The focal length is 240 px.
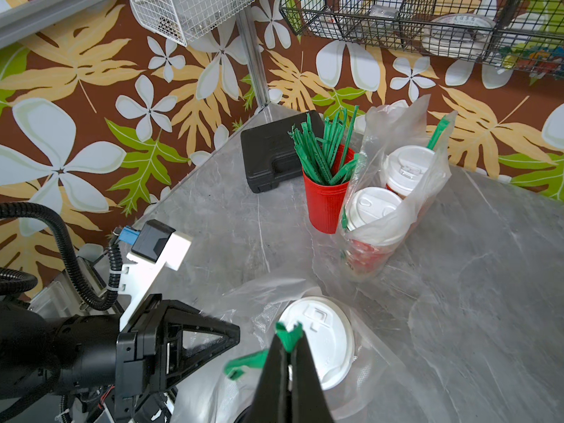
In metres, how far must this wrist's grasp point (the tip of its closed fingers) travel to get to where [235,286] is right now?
0.432

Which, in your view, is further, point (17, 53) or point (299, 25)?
point (299, 25)

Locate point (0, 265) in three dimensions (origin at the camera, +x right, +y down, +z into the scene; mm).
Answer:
(-590, 105, 496)

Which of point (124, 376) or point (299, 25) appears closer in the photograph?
point (124, 376)

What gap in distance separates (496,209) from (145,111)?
83.1 centimetres

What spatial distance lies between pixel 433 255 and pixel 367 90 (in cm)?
41.0

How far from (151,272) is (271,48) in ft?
2.382

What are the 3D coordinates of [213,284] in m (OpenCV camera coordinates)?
(-0.150, 0.148, 0.517)

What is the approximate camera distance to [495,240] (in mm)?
464

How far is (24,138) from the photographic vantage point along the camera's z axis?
0.446 meters

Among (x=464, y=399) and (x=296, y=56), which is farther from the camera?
(x=296, y=56)

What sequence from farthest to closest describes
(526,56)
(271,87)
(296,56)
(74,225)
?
(271,87), (296,56), (74,225), (526,56)

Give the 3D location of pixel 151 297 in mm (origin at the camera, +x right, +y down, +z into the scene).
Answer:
(-149, 91, 270)

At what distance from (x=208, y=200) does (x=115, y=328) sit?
1.477 feet

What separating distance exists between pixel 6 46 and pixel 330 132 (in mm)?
556

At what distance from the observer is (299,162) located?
619mm

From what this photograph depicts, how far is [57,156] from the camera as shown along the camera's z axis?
497 mm

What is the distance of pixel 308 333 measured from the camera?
263 millimetres

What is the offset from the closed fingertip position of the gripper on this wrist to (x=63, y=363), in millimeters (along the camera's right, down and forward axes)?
(-181, 67, 100)

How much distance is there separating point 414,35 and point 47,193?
2.527 ft

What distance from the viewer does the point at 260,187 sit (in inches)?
23.98

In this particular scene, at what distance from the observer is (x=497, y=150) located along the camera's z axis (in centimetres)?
51.8

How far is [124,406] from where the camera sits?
0.188 metres

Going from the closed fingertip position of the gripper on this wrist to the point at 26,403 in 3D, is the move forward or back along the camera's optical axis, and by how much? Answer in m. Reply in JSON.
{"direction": "forward", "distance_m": 0.087}

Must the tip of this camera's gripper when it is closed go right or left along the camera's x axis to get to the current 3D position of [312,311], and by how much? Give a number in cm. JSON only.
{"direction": "right", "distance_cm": 3.4}

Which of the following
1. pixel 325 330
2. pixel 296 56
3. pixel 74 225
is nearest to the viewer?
pixel 325 330

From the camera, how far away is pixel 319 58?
64.3 centimetres
